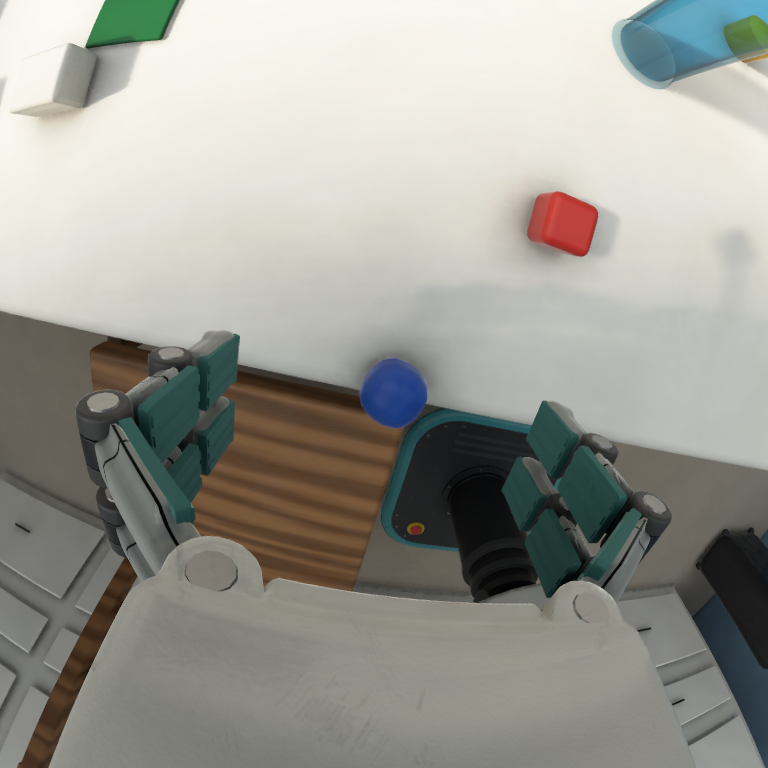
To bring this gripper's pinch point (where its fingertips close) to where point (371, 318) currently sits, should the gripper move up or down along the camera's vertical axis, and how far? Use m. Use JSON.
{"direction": "up", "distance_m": 0.050}

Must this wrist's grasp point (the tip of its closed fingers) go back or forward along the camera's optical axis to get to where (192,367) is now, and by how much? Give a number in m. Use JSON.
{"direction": "back", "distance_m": 0.047}

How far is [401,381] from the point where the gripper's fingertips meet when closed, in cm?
3.9

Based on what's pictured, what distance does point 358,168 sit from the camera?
169mm

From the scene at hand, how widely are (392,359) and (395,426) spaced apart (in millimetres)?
34

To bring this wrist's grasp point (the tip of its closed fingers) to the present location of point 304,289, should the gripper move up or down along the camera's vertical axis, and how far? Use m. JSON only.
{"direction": "up", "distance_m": 0.065}

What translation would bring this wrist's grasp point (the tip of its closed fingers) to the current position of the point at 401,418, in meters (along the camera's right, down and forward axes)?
(0.009, 0.002, 0.040)

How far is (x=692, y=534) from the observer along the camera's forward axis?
1366mm

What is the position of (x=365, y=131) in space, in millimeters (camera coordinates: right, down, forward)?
(-9, -127, 161)

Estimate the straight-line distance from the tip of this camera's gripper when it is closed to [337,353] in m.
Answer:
0.07

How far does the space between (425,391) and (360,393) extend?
0.110ft

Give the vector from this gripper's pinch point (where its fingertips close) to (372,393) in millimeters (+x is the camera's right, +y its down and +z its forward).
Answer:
(-6, -10, 38)

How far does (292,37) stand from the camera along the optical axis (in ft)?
0.45

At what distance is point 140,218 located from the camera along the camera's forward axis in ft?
0.57

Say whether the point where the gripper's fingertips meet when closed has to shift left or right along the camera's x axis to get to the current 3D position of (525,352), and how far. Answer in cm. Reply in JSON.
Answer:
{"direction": "right", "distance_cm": 8.2}

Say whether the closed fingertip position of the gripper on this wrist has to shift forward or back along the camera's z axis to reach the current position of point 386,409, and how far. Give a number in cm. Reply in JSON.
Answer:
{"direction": "forward", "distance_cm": 3.7}

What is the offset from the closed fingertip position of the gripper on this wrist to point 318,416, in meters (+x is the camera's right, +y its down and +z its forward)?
(-0.087, 0.028, 0.350)

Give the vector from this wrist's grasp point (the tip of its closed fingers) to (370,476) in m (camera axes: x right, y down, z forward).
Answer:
(-0.020, 0.119, 0.390)

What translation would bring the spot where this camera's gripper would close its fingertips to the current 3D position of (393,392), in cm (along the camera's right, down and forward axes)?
(0.5, -1.1, 3.4)

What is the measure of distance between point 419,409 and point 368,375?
0.03 m
